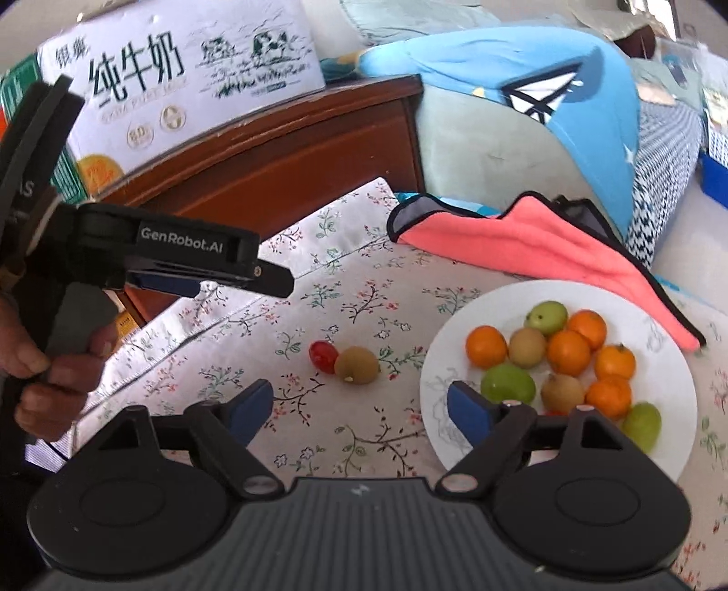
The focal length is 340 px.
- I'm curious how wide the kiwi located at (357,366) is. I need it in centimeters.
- Somewhere near 3.1 centimeters.
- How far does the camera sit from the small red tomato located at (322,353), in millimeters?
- Roughly 250 millimeters.
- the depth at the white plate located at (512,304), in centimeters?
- Close to 25.1 centimeters.
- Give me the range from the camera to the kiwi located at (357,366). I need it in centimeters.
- It's about 23.0 centimeters away.
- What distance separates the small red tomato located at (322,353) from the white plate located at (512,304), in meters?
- Roughly 0.154 meters in a straight line.
